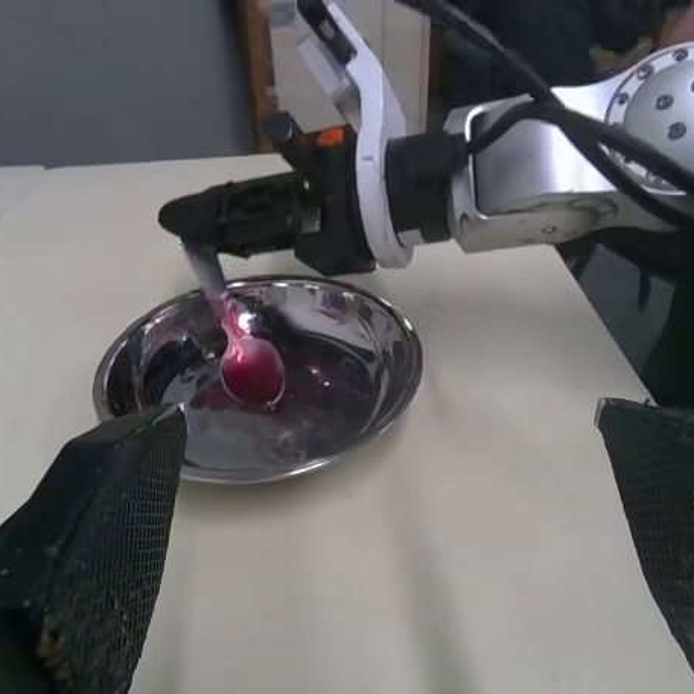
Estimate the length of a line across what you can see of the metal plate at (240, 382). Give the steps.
True size ≈ 13.5 cm
Opposite edges: (96, 410), (420, 349)
Size in the image = √((420 − 96)² + (410 − 349)²) = 330 px
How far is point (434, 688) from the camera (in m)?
0.171
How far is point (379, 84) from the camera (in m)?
0.239
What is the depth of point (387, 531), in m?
0.214
